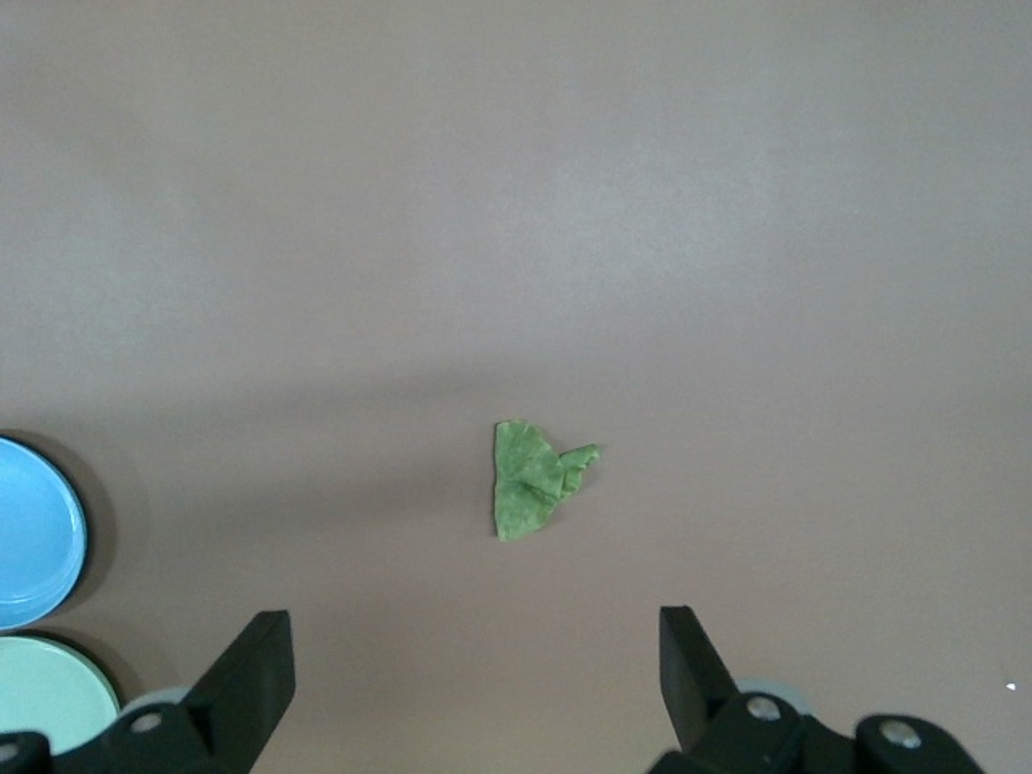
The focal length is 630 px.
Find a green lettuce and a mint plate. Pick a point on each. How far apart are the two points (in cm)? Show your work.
Green lettuce: at (532, 478), depth ≈ 60.4 cm
Mint plate: at (44, 695), depth ≈ 63.4 cm
Gap in the image plane ≈ 54.9 cm
Depth gap = 63.4 − 60.4 = 3.0 cm
Straight-line distance = √(gap in the image plane² + depth gap²) = √(54.9² + 3.0²) = 55.0 cm
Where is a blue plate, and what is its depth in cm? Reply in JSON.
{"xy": [29, 532], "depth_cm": 60.6}
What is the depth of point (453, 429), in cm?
60.8
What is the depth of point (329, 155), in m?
0.569
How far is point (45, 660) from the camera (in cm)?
62.5
